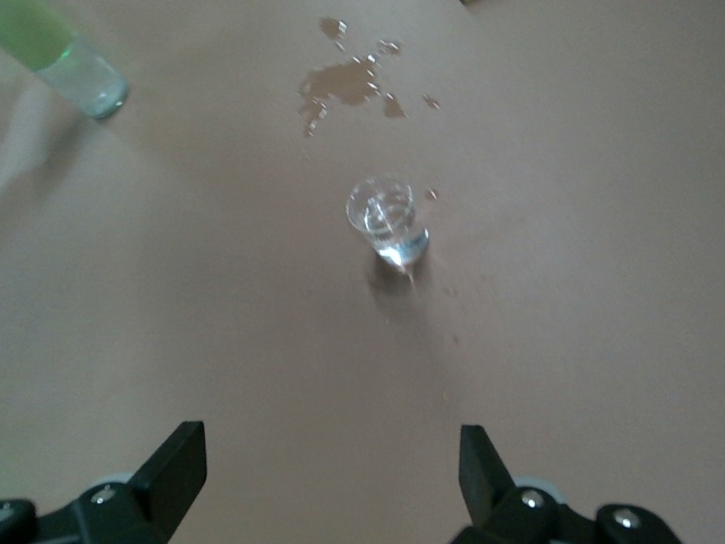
Q: By how much, and which way, is the cup near (381, 209) off to the side of the gripper? Answer in cm. Format: JSON Use signs: + is right.
A: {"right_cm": 3}
Q: Give the horizontal offset in the image from the fingertips to the small wet spill near (393, 110). Answer in cm. Format: JSON Use signs: + is right.
A: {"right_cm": 4}
Q: In the gripper's own frame, what's the up/down move from the current aim to the small wet spill near (393, 110)? Answer in cm. Format: JSON Use signs: + is down.
A: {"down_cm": -18}
